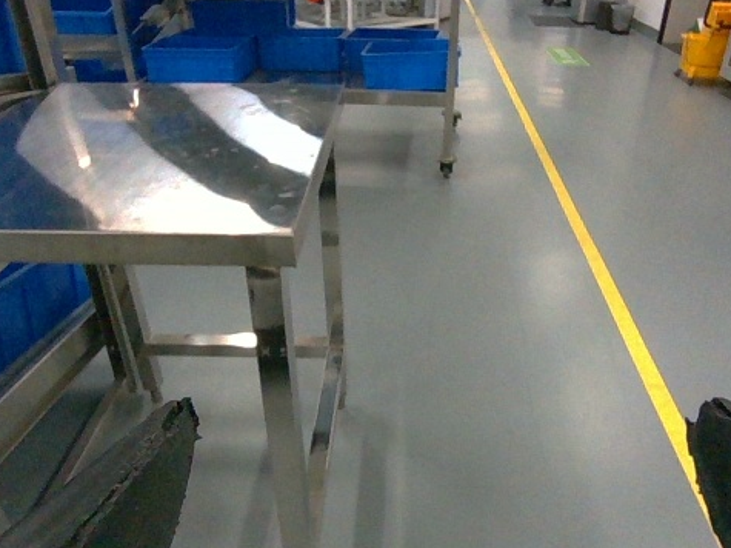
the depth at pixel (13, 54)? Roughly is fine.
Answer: About 1.18 m from the camera.
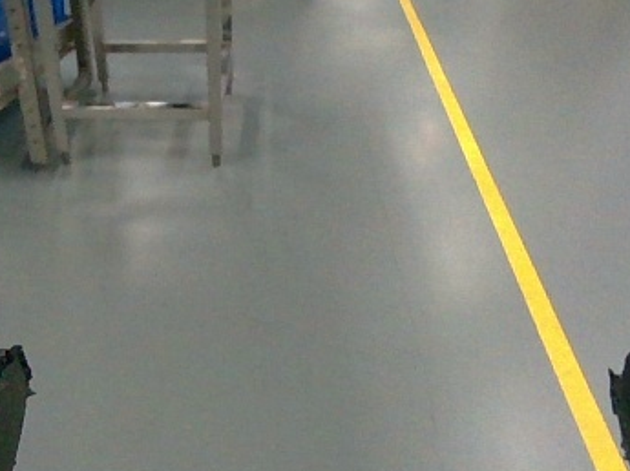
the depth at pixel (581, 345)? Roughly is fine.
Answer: About 1.64 m from the camera.
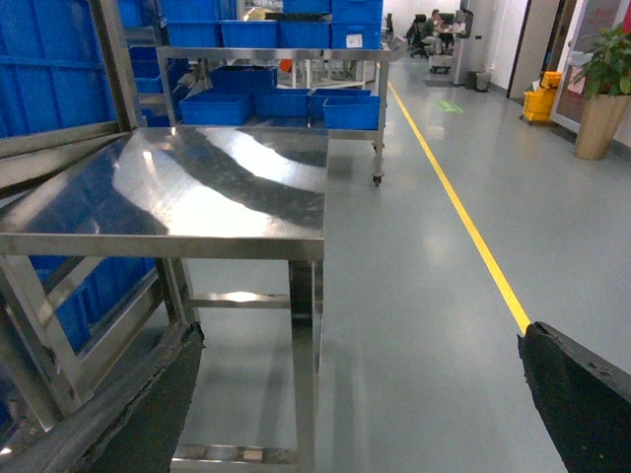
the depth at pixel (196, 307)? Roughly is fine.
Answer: About 1.46 m from the camera.
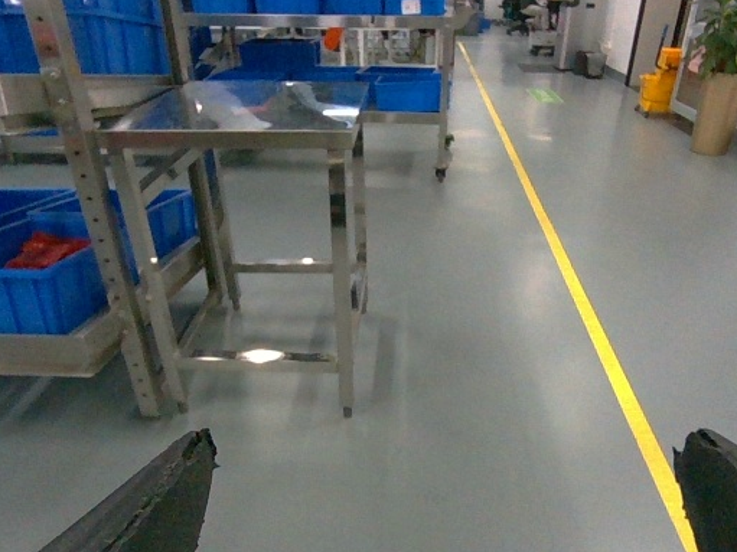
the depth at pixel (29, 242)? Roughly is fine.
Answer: About 1.69 m from the camera.
